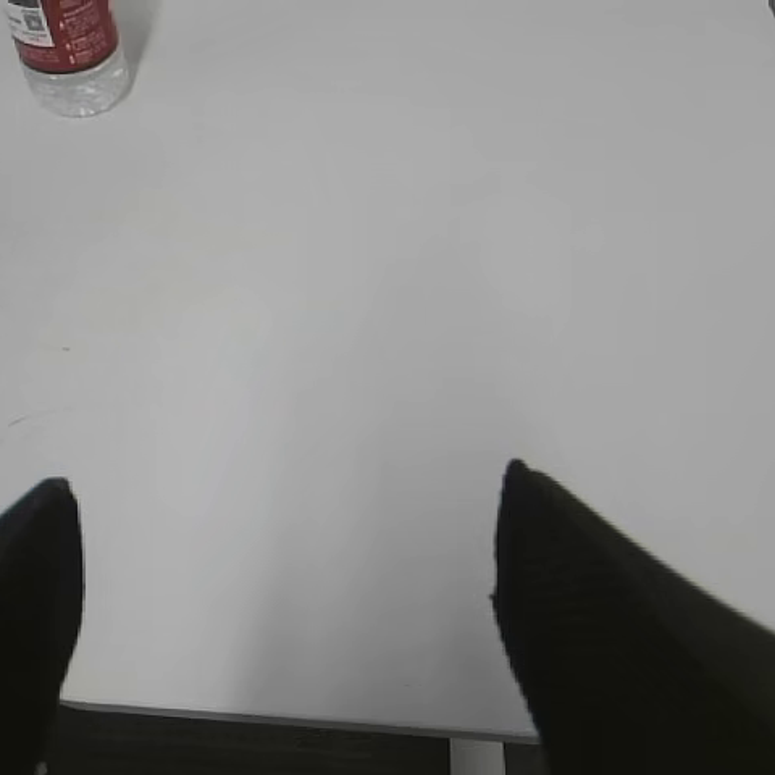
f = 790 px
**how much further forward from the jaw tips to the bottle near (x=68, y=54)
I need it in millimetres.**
Roughly 401 millimetres.

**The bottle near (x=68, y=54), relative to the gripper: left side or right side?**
Easy: left.

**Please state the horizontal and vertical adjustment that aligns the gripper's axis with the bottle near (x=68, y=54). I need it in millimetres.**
The gripper should go 120 millimetres left and 42 millimetres up.

